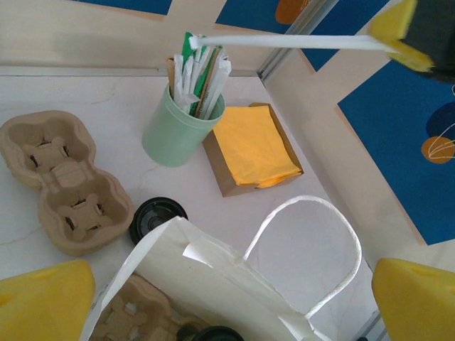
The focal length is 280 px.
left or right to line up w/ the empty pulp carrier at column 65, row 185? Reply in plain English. Left, I think.
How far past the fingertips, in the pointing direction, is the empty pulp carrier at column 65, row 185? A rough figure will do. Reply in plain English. Still 26 cm.
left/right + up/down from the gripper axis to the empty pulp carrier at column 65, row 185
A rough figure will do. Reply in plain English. Shift 22 cm to the left and 11 cm down.
